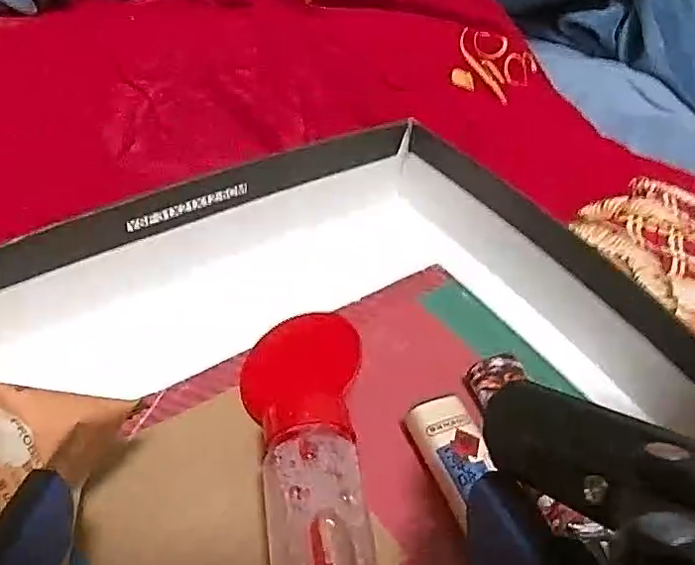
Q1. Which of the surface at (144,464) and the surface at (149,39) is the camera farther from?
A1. the surface at (149,39)

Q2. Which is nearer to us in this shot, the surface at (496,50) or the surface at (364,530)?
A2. the surface at (364,530)

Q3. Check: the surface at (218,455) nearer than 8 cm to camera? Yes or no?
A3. no

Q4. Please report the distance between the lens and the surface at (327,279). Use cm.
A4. 21.9 cm

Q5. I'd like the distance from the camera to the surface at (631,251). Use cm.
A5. 25.8 cm

